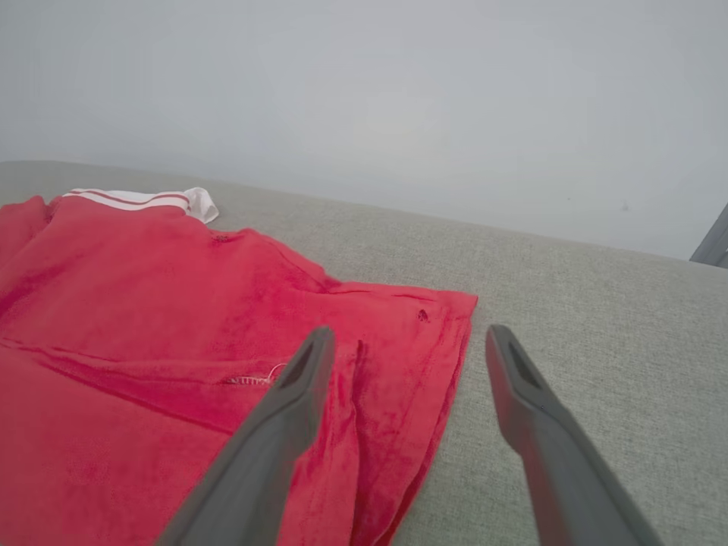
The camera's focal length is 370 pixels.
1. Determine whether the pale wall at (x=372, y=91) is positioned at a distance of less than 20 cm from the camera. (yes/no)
No
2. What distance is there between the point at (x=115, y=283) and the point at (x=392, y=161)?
Estimated: 34.6 cm.
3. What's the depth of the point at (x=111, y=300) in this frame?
Looks like 27.1 cm.
